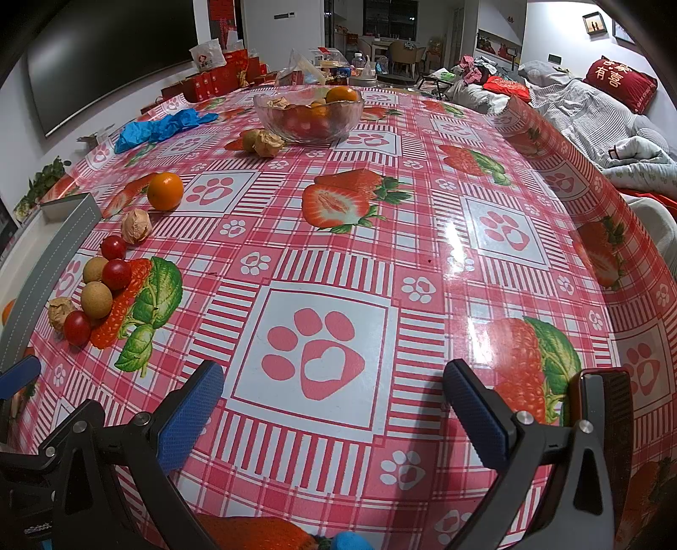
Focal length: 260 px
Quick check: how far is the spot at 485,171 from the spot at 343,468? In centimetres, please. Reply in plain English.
Best guess: 30.0 centimetres.
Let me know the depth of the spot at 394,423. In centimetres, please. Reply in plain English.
About 10.0 centimetres.
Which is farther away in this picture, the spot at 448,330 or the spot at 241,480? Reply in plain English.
That would be the spot at 448,330.
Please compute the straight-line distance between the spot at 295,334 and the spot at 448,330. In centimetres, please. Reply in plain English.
7.9 centimetres
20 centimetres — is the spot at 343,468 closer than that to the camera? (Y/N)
Y
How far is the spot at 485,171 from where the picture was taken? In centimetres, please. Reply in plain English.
Roughly 23.1 centimetres from the viewpoint.
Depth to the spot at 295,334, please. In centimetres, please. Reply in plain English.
Roughly 12.5 centimetres.
